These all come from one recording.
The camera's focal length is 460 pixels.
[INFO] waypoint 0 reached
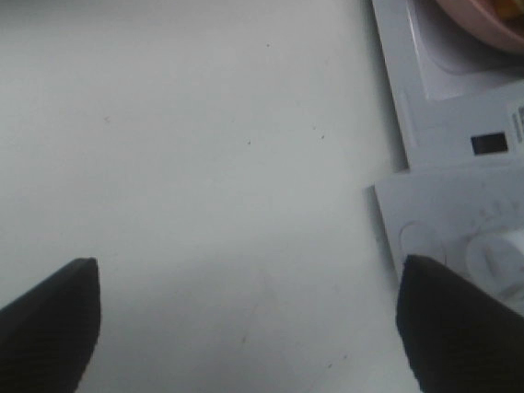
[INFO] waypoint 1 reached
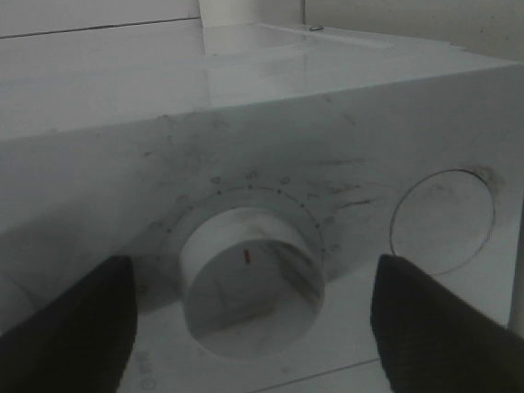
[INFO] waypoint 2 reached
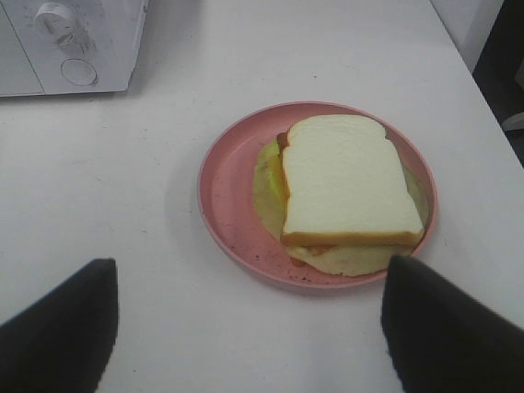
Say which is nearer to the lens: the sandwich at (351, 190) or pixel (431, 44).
The sandwich at (351, 190).
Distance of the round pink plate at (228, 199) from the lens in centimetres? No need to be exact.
43 centimetres.
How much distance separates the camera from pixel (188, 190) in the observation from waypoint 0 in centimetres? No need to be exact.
28 centimetres.
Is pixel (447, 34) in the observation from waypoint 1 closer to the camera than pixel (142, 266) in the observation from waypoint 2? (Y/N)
Y.
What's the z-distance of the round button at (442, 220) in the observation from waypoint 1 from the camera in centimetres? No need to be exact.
14 centimetres.
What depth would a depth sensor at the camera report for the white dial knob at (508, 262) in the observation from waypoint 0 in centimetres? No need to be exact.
23 centimetres.
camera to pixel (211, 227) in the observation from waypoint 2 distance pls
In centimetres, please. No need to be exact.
39 centimetres.
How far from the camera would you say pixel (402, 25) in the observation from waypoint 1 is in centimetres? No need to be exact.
23 centimetres.
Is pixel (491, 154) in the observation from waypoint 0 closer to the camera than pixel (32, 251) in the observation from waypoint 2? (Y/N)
Y.
